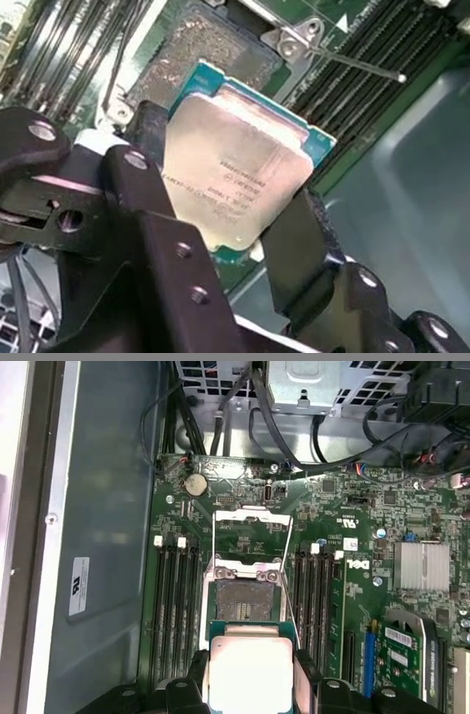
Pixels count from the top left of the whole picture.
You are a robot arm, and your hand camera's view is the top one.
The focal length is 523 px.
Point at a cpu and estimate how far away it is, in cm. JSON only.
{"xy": [234, 167], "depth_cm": 14.6}
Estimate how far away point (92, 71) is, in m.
0.24
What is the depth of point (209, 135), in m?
0.14
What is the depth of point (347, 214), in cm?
25.7
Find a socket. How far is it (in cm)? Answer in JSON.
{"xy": [213, 42], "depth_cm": 23.3}
